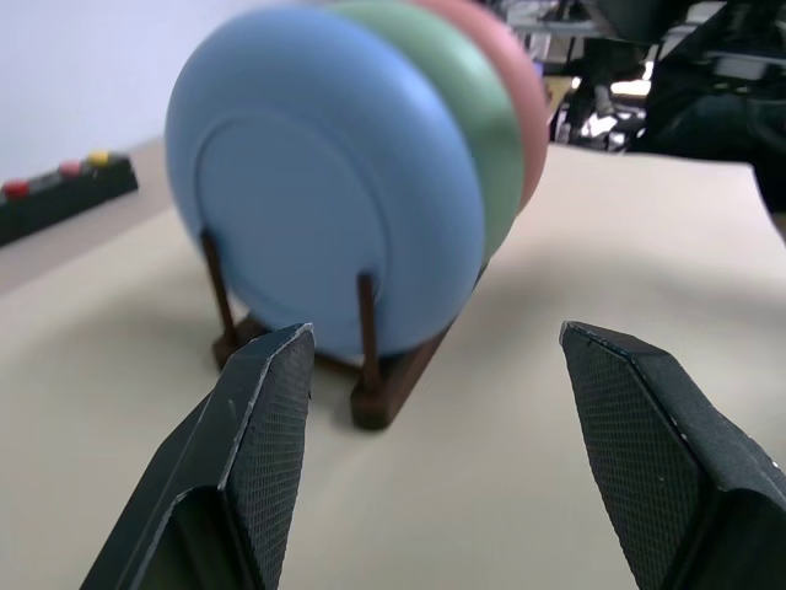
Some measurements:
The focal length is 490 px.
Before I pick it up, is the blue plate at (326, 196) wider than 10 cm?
yes
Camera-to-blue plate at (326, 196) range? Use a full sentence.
In camera coordinates, the blue plate at (326, 196) has a depth of 21 cm.
